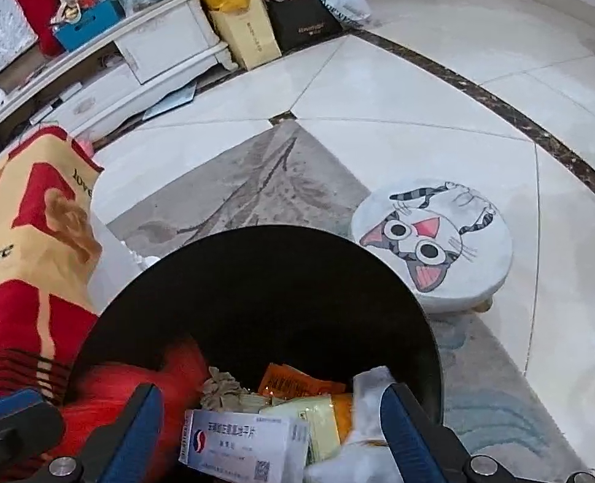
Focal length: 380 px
**Please tell me the depth of the grey rug at 263,183 as seen from the camera. [mm]**
From where the picture was taken, the grey rug at 263,183 is about 1034 mm away.

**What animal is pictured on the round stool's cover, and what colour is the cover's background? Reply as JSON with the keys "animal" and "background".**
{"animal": "cat", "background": "white"}

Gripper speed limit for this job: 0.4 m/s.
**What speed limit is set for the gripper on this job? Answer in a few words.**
0.4 m/s

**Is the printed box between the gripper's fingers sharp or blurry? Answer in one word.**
Sharp

**Depth order question: does the white medicine box at 245,450 come after the surface at 194,193 going away from the camera? Yes or no?**
No

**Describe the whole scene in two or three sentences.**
A round black container holding a printed box, packets and crumpled material sits in front of the gripper in an indoor room. Behind it are a patterned grey rug, a round padded stool and a glossy pale tiled floor with a dark border strip. A red and tan fabric is on the left, and a white cabinet with various items stands at the back.

**Tell me the distance between the camera and the surface at 47,68. [mm]**
The camera is separated from the surface at 47,68 by 1350 mm.

